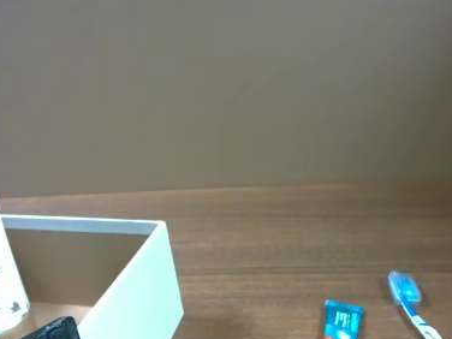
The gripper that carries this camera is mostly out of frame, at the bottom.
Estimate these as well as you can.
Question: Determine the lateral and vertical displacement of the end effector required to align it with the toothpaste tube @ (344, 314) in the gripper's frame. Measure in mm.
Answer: 58 millimeters right, then 170 millimeters down

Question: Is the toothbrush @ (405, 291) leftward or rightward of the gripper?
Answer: Right

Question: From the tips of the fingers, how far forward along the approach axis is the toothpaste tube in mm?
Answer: Around 201 millimeters

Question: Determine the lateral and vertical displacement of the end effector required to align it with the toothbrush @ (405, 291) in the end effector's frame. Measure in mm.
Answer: 121 millimeters right, then 168 millimeters down

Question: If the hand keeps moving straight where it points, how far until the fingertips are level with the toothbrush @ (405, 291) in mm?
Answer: Around 229 millimeters

